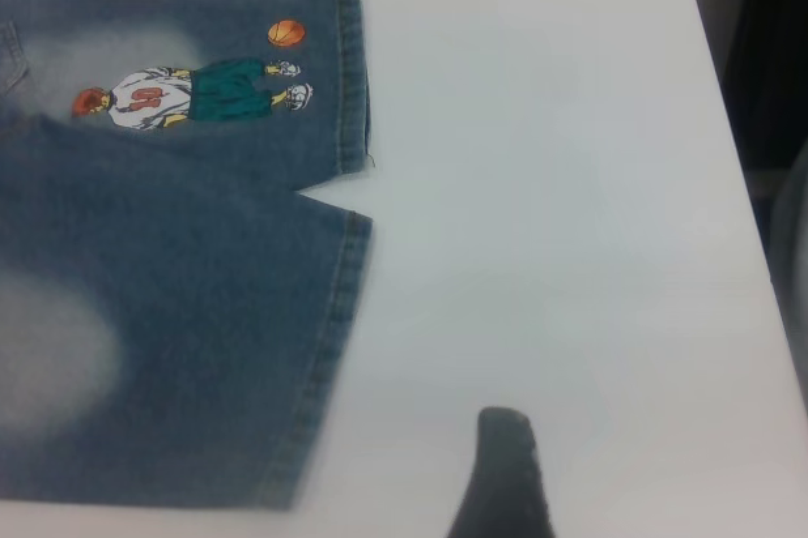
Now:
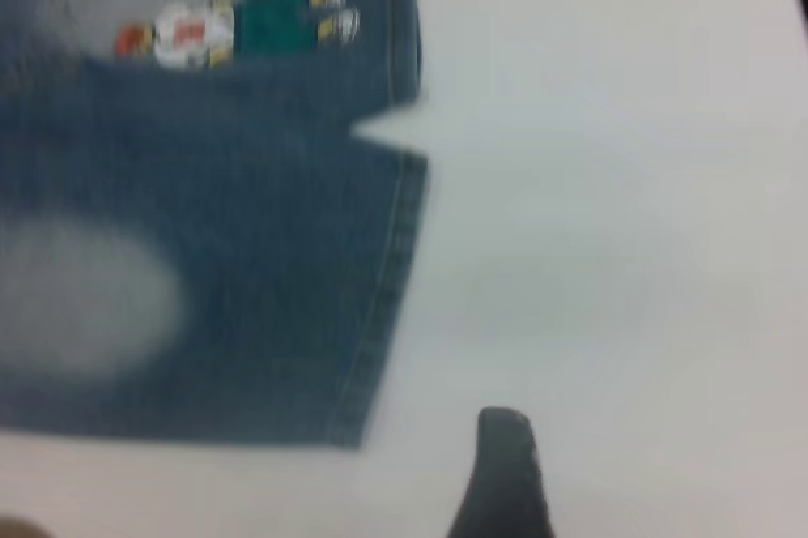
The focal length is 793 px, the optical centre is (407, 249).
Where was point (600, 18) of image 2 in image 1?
[540, 97]
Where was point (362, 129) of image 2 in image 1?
[310, 195]
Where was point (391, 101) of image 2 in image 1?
[339, 170]
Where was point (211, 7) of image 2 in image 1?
[169, 75]
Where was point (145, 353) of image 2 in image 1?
[78, 409]
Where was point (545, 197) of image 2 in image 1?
[485, 262]
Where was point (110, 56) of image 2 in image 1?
[67, 117]
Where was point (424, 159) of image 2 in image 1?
[368, 220]
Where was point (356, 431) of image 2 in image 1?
[289, 491]
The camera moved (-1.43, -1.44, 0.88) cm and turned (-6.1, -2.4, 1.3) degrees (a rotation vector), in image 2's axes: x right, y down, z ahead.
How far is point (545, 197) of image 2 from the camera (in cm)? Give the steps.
Match in image 1: (485, 262)
Lens distortion: small
Without the rotation = (485, 262) rotated by (6.1, 2.4, -1.3) degrees = (518, 175)
Parallax in x = 518 - 545 = -27 px
Pixels from centre = 518 - 407 = 111 px
Depth = (focal length × move right - pixels from centre × move ahead) / parallax = (793 × (-1.43) - 111 × 0.88) / (-27) = (-1133.99 - 97.68) / (-27) = -1231.67 / (-27) = 45.6 cm
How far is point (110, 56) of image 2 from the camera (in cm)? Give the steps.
Match in image 1: (67, 117)
Lens distortion: small
Without the rotation = (67, 117) rotated by (6.1, 2.4, -1.3) degrees = (95, 39)
Parallax in y = 39 - 56 = -17 px
Pixels from centre = 39 - 249 = -210 px
Depth = (focal length × move down - pixels from centre × move ahead) / parallax = (793 × (-1.44) - (-210) × 0.88) / (-17) = (-1141.92 - (-184.8)) / (-17) = -957.12 / (-17) = 56.3 cm
